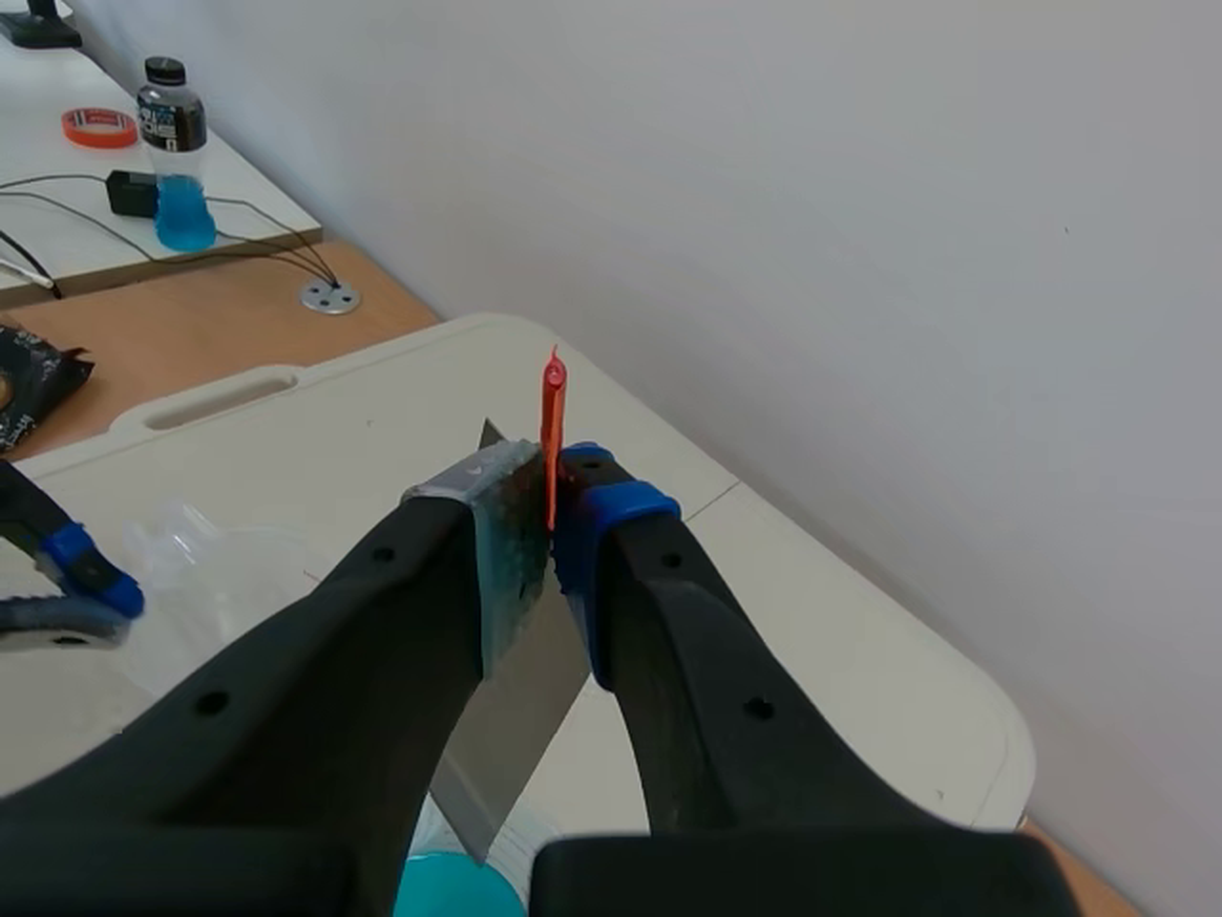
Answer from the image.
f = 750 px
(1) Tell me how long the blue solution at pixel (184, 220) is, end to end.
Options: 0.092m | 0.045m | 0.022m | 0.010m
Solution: 0.092m
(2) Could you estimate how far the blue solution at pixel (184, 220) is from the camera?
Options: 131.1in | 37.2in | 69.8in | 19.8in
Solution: 37.2in
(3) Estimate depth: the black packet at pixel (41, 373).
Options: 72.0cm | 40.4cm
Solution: 72.0cm
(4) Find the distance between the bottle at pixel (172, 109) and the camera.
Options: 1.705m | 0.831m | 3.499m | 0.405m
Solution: 0.831m
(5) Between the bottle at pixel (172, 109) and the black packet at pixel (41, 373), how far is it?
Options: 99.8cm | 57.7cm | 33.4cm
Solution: 33.4cm
